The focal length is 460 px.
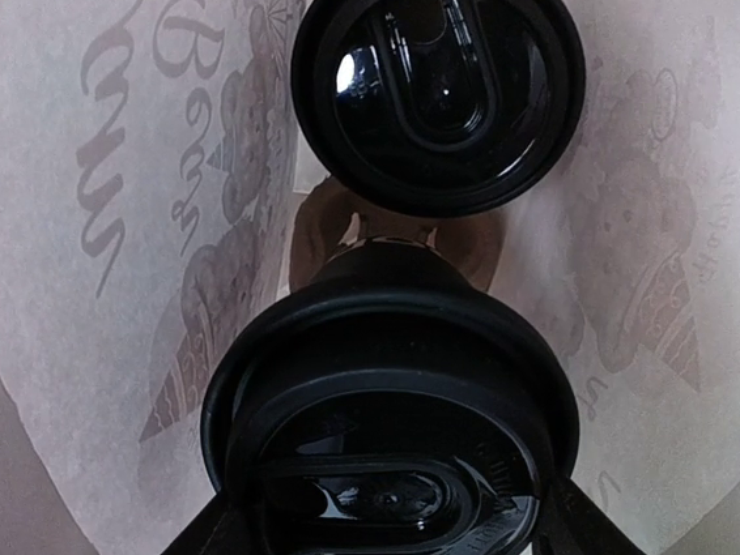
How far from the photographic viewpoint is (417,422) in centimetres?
8.1

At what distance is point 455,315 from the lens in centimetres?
8.9

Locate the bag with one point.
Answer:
(650, 218)

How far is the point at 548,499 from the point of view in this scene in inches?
3.18

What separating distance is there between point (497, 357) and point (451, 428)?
0.058 ft

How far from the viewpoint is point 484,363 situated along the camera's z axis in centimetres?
8.4

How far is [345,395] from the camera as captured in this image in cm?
8.1

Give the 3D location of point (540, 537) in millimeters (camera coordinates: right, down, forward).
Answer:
(36, 56, 84)

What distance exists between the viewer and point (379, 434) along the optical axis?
0.08 meters

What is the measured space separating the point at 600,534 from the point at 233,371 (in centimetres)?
7.8

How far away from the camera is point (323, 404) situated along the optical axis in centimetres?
8.2

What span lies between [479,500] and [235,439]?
0.05m

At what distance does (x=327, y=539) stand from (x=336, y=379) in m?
0.04

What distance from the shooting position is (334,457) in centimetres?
8.2

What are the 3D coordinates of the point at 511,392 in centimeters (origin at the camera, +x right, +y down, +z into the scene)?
(2.6, 2.1, 8.1)
